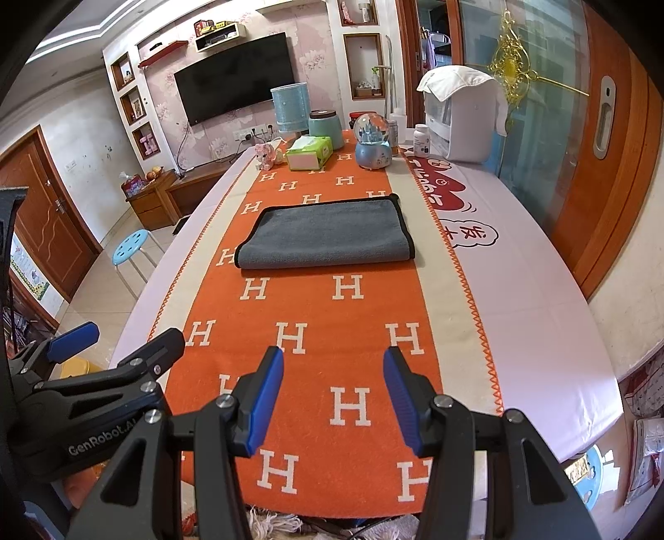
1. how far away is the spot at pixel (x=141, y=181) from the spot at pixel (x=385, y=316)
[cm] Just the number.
278
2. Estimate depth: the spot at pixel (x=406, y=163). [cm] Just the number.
64
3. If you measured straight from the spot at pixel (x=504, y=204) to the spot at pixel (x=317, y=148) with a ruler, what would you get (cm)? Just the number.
51
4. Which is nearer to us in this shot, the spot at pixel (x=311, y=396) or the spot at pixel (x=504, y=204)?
spot at pixel (x=311, y=396)
